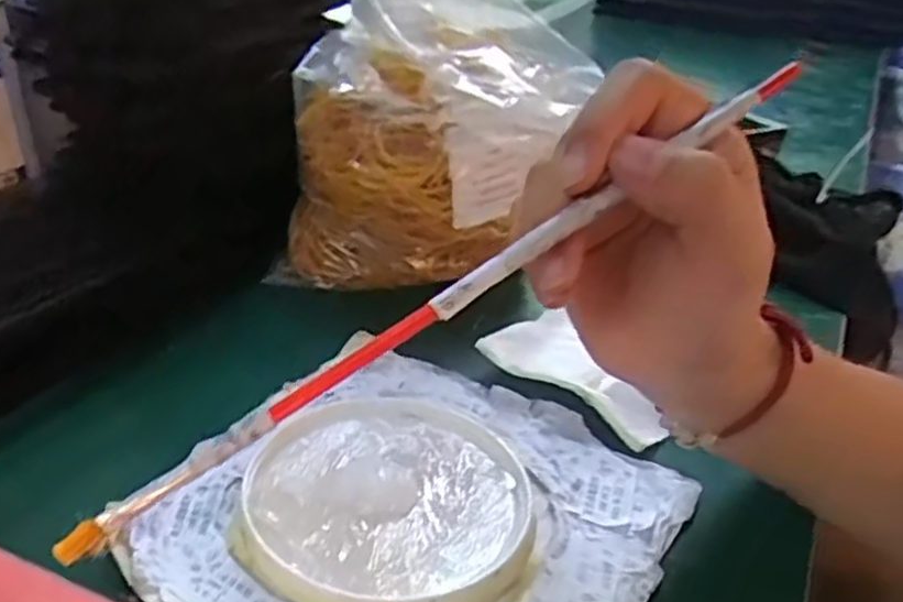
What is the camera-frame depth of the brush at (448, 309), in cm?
21.4
